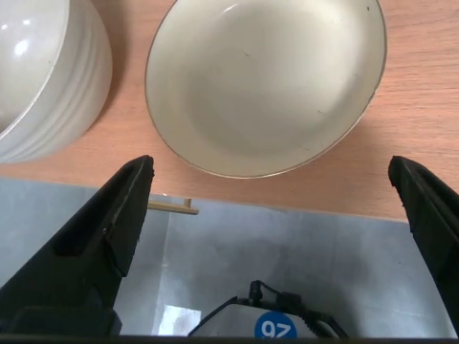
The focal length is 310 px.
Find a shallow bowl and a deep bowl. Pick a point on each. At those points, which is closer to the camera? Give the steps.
Shallow bowl: at (266, 86), depth ≈ 21.9 cm
Deep bowl: at (11, 77), depth ≈ 26.8 cm
Comparison: 21.9 < 26.8
Closer to the camera: shallow bowl
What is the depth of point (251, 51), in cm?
23.0
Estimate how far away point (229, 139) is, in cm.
21.7
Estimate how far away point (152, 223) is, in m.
1.03
